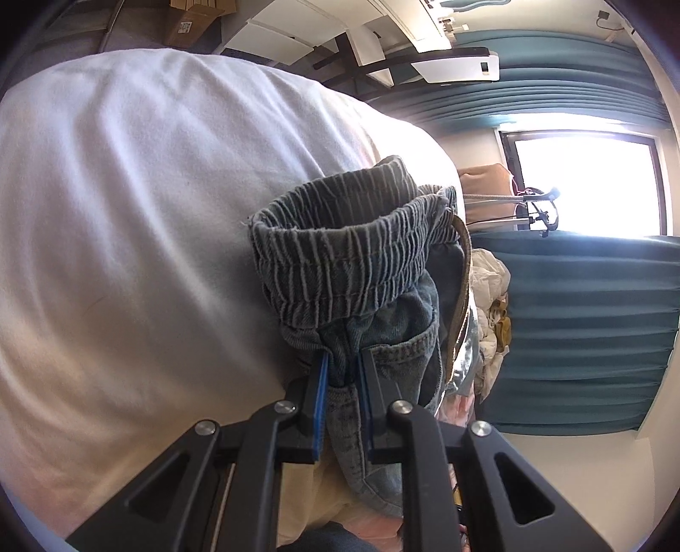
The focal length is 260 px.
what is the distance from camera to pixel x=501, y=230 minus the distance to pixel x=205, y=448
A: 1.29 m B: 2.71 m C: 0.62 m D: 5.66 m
A
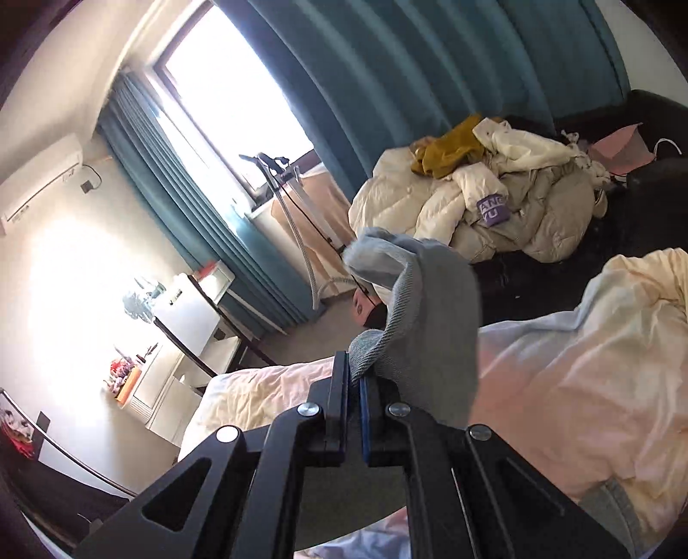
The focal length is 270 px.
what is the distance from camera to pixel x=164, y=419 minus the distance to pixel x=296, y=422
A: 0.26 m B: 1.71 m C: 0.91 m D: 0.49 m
C
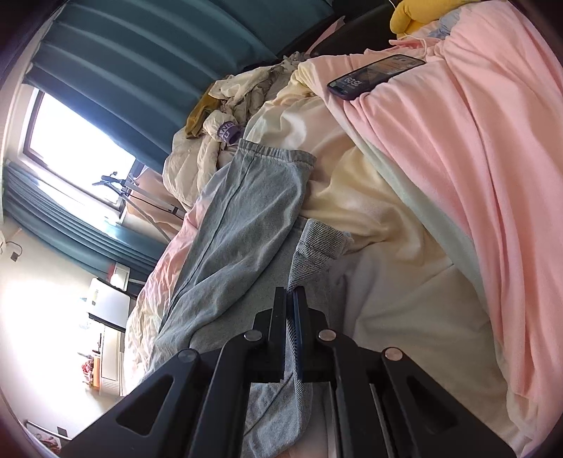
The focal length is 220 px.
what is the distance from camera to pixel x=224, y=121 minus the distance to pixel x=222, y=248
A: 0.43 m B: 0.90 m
A
